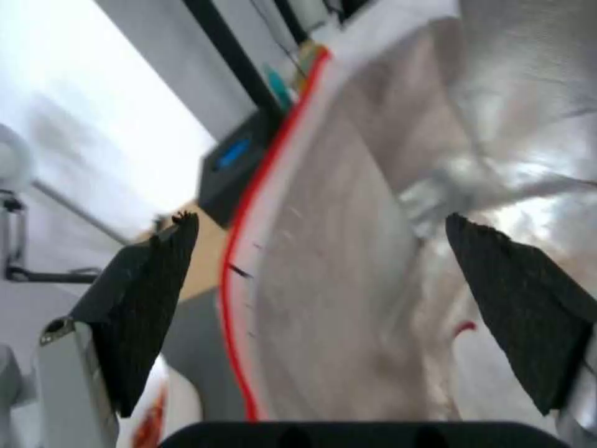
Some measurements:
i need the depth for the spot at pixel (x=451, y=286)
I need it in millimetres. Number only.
368

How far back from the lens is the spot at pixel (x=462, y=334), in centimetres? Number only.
34.6

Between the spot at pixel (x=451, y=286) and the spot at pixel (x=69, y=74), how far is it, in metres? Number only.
0.827

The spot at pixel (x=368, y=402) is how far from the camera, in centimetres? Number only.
29.4

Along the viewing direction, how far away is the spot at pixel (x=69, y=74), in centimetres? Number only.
67.6

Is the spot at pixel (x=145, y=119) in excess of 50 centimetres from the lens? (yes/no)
yes

